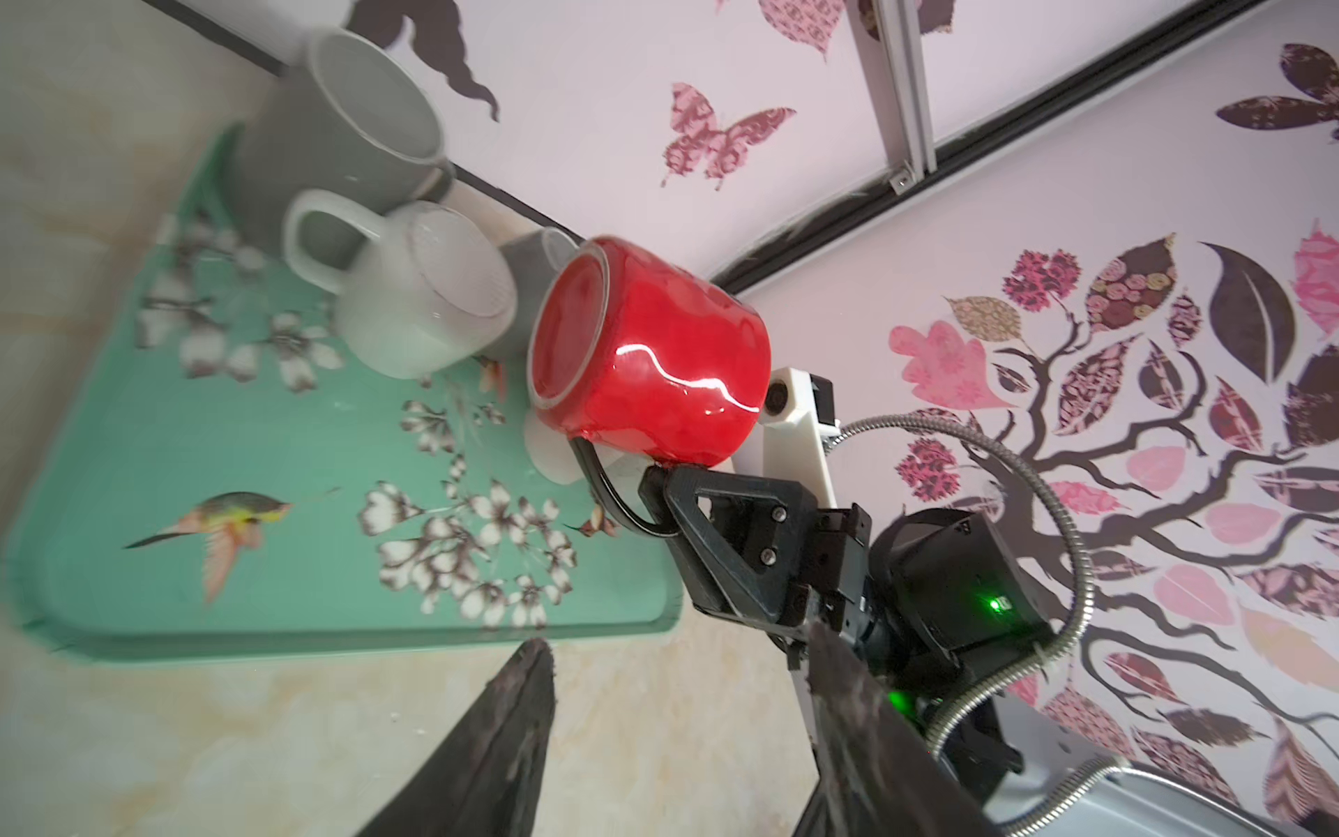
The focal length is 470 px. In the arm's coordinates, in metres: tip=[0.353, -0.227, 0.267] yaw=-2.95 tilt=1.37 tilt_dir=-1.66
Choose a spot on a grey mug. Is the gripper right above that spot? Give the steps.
Grey mug: pixel (340, 123)
Going straight down, the gripper lands at: (206, 775)
Error right in the image: about -0.118 m (measured in the arm's xy plane; from this camera angle, the point appears right of the landing spot)
Error up in the image: about 0.235 m
Image right, in the arm's axes = (cos(yaw), sin(yaw)) = (cos(-2.95), sin(-2.95)) = (-0.982, -0.190)
Image up, in the arm's axes = (-sin(yaw), cos(yaw)) = (0.190, -0.982)
Move = error right * image right + error up * image up = -0.118 * (-0.982, -0.190) + 0.235 * (0.190, -0.982) = (0.161, -0.208) m
Target = tip + move = (0.353, -0.227) + (0.161, -0.208) = (0.514, -0.435) m
Length of the move = sqrt(0.161^2 + (-0.208)^2) = 0.263 m
Lined up (within 0.02 m)? 0.263 >= 0.02, so no
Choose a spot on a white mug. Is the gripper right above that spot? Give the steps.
White mug: pixel (420, 304)
Going straight down, the gripper lands at: (206, 775)
Error right in the image: about -0.039 m (measured in the arm's xy plane; from this camera angle, the point appears right of the landing spot)
Error up in the image: about 0.202 m
Image right, in the arm's axes = (cos(yaw), sin(yaw)) = (cos(-2.95), sin(-2.95)) = (-0.982, -0.190)
Image up, in the arm's axes = (-sin(yaw), cos(yaw)) = (0.190, -0.982)
Move = error right * image right + error up * image up = -0.039 * (-0.982, -0.190) + 0.202 * (0.190, -0.982) = (0.077, -0.191) m
Target = tip + move = (0.353, -0.227) + (0.077, -0.191) = (0.430, -0.418) m
Length of the move = sqrt(0.077^2 + (-0.191)^2) = 0.206 m
Lined up (within 0.02 m)? 0.206 >= 0.02, so no
